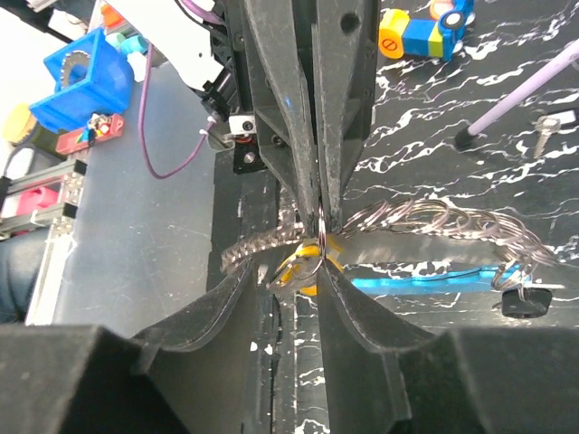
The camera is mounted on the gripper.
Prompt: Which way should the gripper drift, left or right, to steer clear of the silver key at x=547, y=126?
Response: Left.

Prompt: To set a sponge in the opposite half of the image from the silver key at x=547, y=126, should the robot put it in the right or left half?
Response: Left.

